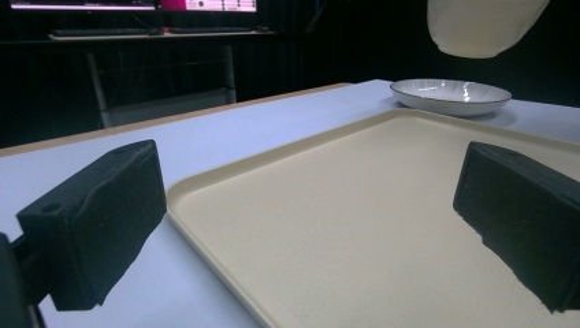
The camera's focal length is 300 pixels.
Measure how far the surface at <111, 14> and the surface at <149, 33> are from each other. 1.2 ft.
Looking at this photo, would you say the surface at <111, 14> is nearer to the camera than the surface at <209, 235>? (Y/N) N.
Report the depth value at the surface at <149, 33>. 4.2 ft.
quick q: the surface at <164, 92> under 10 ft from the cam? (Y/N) Y.
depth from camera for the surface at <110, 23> 4.8 ft.
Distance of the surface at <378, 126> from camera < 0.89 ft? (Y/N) N.
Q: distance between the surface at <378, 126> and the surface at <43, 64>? 5.6 ft.
